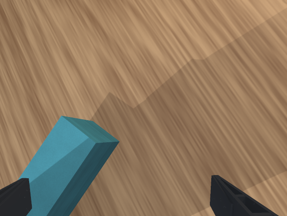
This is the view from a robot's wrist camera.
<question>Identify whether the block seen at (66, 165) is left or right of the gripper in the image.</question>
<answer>left</answer>
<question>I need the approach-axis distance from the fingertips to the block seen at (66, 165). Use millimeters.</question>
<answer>53</answer>
